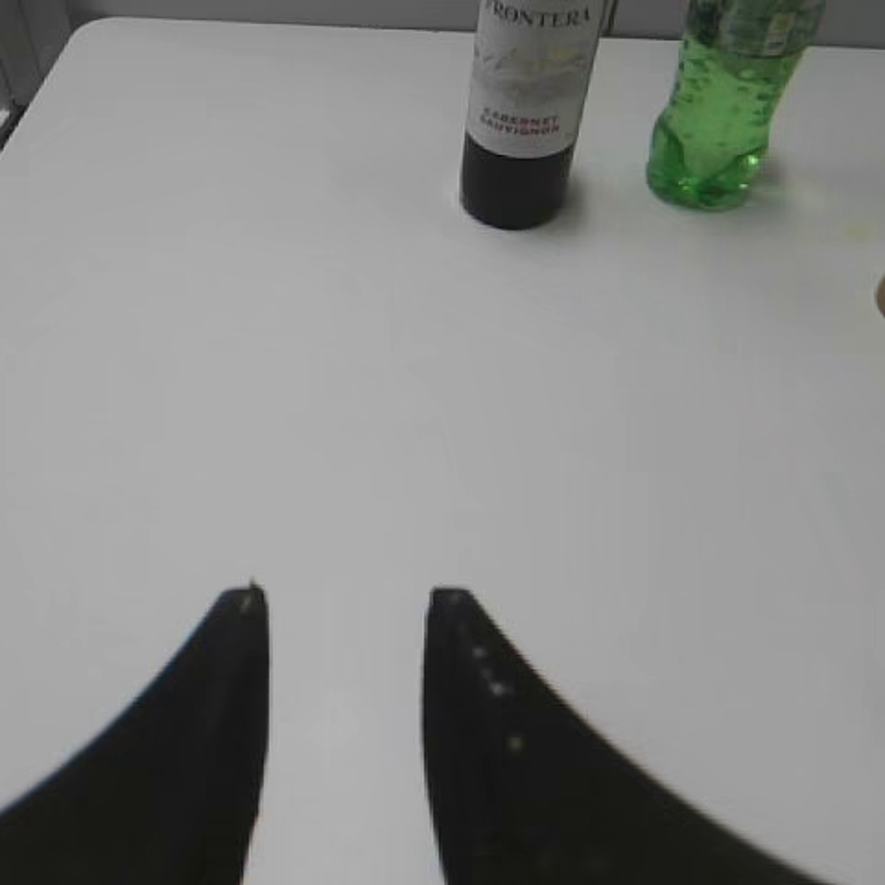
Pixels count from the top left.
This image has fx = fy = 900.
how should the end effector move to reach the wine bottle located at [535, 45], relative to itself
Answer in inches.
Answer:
right by 3.6 / up by 3.4 / forward by 14.0
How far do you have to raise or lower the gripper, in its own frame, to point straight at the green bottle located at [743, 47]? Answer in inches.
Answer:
up by 3.4
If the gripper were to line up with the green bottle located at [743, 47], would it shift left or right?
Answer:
right
